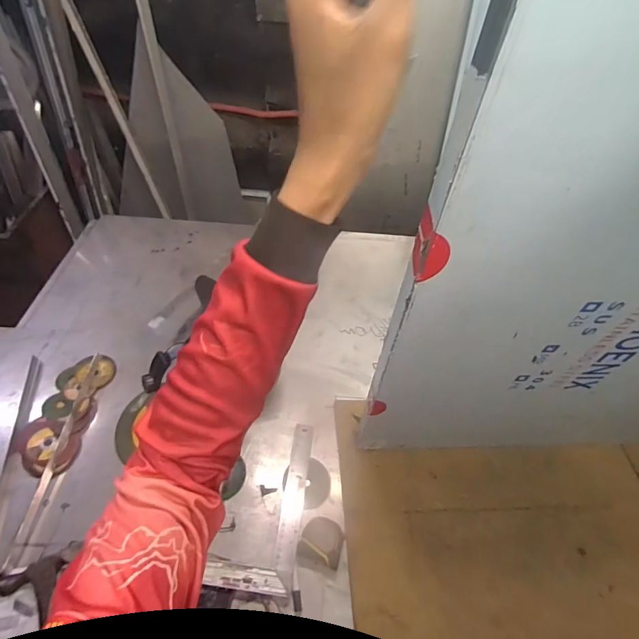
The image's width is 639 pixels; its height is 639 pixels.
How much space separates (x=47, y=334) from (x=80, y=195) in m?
0.737

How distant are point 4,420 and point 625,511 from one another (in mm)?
1270

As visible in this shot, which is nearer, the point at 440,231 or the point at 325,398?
the point at 440,231

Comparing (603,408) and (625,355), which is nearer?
(625,355)

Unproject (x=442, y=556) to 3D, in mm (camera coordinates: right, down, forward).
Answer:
(219, 421, 706)

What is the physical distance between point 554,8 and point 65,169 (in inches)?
64.33

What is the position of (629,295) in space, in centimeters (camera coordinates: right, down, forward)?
(33.3, -2.6, 42.7)

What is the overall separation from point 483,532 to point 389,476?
0.622 feet

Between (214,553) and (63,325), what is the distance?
2.236ft

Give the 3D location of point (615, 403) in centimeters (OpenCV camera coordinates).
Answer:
(64.9, 18.4, 87.1)

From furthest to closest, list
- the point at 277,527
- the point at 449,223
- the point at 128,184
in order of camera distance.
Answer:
the point at 128,184 > the point at 277,527 > the point at 449,223

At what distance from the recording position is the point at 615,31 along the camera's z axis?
226 millimetres

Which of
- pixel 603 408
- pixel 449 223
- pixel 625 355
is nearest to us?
pixel 449 223

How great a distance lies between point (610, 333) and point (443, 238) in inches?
11.55

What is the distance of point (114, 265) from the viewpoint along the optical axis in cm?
113.0

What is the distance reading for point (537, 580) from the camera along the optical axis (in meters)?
0.689

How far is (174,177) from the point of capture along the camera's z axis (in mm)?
1491

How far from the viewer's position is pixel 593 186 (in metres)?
0.304

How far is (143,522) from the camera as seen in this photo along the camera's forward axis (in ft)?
0.860

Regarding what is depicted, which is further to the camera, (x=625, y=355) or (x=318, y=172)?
(x=625, y=355)

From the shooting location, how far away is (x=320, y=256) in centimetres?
28.5

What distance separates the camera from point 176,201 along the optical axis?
5.072 ft

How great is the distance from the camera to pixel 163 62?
50.67 inches
